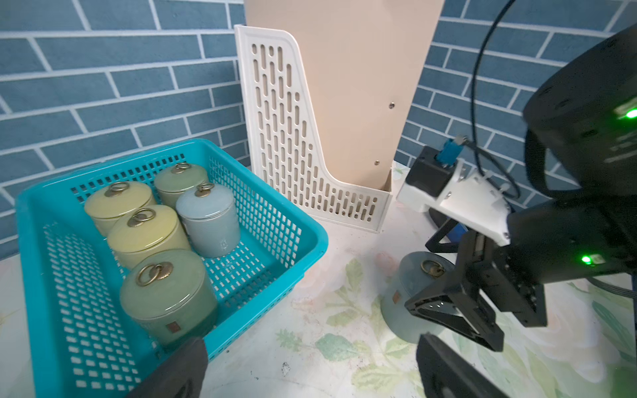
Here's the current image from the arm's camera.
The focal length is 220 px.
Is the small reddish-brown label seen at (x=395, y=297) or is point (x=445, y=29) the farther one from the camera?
That would be point (x=445, y=29).
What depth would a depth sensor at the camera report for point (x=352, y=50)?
Somewhere near 28.4 centimeters.
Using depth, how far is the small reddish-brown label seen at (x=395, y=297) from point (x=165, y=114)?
Estimated: 48.9 centimeters.
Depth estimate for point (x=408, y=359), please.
It's 27.7 centimeters away.
